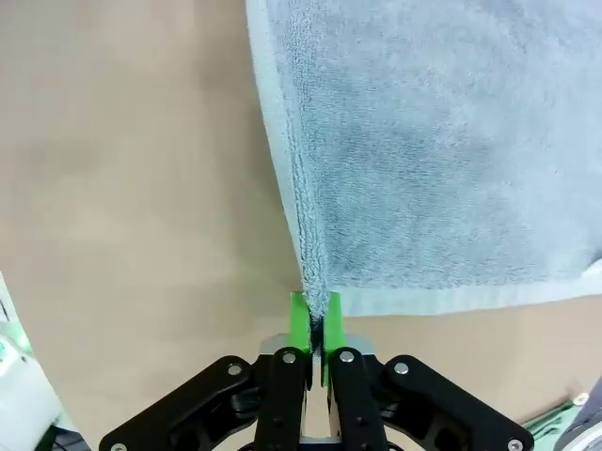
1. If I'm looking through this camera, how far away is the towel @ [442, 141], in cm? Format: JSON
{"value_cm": 15.3}
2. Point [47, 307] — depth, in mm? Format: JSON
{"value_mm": 176}
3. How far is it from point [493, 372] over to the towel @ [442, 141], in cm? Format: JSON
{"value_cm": 19.8}
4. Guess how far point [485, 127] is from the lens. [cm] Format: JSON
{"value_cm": 15.1}
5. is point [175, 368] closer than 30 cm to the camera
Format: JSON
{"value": true}
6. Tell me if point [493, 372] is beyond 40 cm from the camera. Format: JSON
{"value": false}
